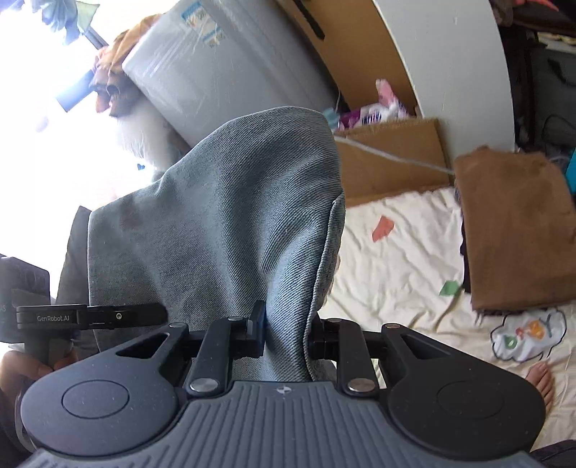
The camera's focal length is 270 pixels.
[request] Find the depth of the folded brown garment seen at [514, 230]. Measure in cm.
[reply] It's about 36cm away.
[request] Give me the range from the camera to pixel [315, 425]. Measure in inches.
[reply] The camera is 2in from pixel [315, 425].
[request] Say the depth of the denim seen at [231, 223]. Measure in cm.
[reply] I'd say 13cm.
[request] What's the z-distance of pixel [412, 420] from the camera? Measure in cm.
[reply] I'd say 4cm.
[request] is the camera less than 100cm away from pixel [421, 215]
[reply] yes
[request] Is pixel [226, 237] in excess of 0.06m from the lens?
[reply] yes
